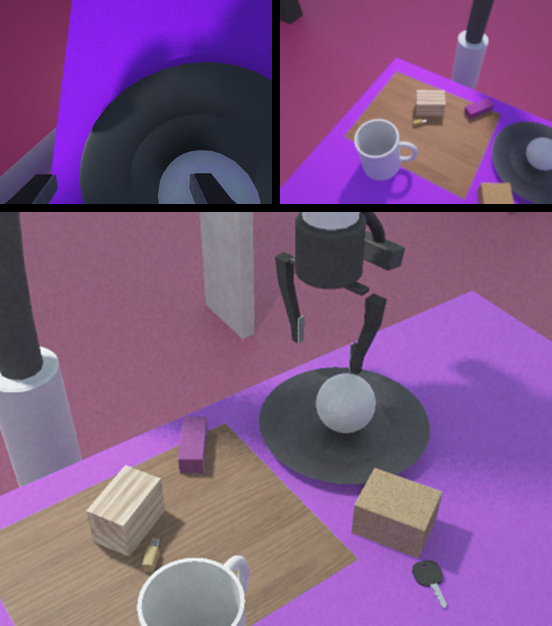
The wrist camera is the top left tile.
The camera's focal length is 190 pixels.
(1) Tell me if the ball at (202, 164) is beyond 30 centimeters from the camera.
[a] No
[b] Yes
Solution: a
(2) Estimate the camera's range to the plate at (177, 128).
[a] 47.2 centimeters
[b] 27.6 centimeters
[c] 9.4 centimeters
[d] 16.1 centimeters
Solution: d
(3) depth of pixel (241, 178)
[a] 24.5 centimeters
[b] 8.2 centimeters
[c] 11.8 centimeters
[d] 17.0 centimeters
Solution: c
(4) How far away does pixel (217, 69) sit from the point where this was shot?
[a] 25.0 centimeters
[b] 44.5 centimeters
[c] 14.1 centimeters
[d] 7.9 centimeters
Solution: c
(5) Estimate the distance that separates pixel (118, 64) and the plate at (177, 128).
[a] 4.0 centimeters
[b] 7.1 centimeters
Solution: b
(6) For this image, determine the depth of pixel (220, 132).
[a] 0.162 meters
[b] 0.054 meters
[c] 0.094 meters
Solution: a
